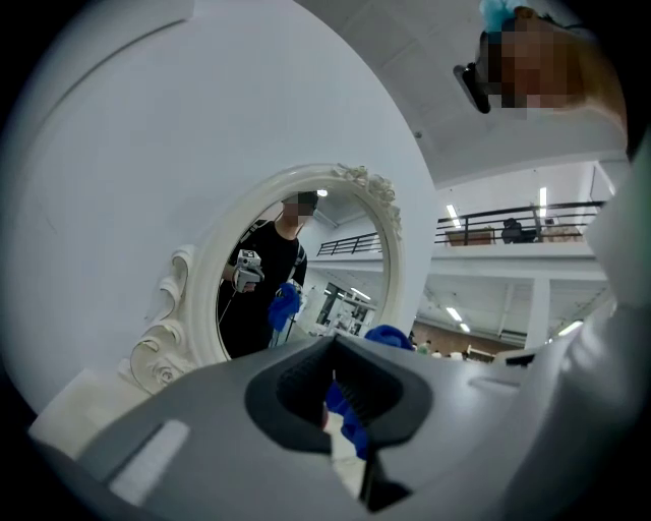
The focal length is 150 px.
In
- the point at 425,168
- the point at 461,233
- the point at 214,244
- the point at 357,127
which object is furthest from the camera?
the point at 461,233

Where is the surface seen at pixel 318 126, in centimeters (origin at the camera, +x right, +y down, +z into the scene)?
(-2.8, -36.4, 34.2)

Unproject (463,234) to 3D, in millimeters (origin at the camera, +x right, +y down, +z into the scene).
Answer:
(2618, -494, 2420)

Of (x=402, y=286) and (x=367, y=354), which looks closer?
(x=367, y=354)

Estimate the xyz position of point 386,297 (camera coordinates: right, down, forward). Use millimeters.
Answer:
(188, 125, 484)

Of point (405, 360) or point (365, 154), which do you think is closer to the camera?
point (405, 360)

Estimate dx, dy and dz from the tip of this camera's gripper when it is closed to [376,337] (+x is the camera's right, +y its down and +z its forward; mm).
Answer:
(49, 39, 57)

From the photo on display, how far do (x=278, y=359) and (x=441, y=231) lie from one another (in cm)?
374.8

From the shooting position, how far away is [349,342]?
97mm

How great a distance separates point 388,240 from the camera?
1.580ft

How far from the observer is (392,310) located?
46.2cm

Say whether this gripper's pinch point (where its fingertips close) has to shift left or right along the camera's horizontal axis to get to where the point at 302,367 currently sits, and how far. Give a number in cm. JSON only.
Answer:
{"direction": "left", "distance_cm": 2.2}

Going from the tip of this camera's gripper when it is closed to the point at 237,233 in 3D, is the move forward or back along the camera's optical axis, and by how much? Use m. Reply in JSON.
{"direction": "forward", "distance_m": 0.141}

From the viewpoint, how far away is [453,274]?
2.168 meters

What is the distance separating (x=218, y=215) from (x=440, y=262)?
121.28 inches

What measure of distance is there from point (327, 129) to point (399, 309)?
1.942 feet

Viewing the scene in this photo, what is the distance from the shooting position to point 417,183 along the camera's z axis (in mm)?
649

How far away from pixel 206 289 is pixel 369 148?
0.604m

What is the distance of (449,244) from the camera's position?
8.641 ft

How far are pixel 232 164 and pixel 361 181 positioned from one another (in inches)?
12.19

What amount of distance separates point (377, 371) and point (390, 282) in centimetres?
45.8

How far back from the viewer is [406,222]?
0.559 metres

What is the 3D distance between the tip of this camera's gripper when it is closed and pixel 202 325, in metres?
0.261

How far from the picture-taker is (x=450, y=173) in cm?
304.5

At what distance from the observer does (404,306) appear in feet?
1.806

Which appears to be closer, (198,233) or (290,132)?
(198,233)

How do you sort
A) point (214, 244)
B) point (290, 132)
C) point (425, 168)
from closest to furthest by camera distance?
point (214, 244)
point (290, 132)
point (425, 168)
